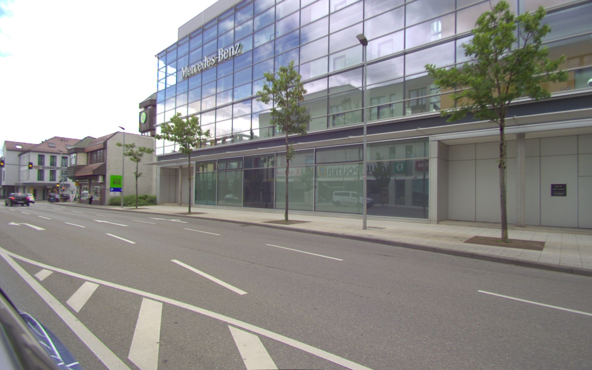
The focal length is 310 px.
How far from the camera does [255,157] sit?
23.6 meters

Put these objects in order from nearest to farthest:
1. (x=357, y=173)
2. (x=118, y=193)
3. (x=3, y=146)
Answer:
1. (x=357, y=173)
2. (x=118, y=193)
3. (x=3, y=146)

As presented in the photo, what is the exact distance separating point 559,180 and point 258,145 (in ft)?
57.7

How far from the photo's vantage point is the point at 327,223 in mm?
14891

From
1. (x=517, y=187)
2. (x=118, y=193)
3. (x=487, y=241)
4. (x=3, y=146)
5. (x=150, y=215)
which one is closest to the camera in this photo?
(x=487, y=241)

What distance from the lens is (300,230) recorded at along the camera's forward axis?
13.2 metres

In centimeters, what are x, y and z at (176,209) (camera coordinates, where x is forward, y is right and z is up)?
(2665, -993, -216)

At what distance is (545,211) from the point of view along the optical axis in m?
13.6

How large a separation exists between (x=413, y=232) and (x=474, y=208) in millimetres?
6065

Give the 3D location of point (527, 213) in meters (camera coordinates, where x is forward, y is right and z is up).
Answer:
(13.18, 10.10, -1.24)

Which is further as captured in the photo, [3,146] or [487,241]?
[3,146]

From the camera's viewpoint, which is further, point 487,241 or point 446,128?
point 446,128

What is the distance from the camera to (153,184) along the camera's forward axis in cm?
4178

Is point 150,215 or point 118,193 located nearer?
point 150,215

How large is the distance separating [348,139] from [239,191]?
11292 mm

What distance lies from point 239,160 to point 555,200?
21568 millimetres

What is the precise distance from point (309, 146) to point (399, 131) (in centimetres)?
674

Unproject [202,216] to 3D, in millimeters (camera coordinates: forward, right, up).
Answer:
(19188, -5579, -1975)

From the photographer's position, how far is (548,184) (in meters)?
13.6

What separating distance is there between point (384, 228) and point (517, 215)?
22.2 ft

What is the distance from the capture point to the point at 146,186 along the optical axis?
41.1m

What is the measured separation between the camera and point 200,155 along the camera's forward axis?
25.7 m

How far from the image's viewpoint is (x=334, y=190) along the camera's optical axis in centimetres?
1900
